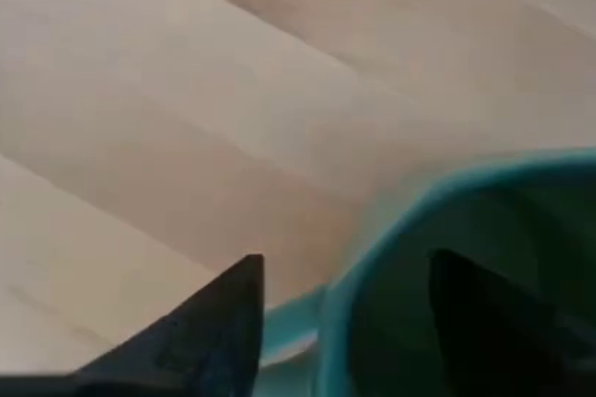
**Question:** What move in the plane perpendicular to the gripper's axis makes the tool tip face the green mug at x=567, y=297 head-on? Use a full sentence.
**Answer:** To line the gripper up with the green mug at x=567, y=297, it should move 7.7 cm to the right and 3.2 cm down.

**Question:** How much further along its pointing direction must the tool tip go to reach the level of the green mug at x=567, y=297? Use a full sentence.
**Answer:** Moving straight along its axis, the tool tip reaches the level of the green mug at x=567, y=297 after 3.9 cm.

